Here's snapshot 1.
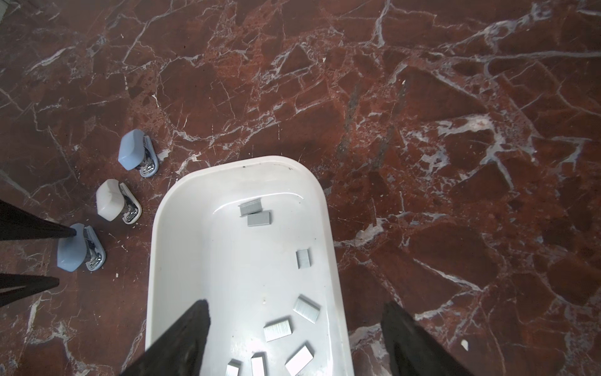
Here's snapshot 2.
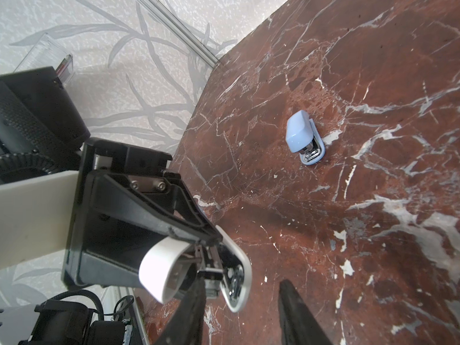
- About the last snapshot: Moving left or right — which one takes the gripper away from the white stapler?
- right
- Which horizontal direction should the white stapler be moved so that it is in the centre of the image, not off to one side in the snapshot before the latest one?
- right
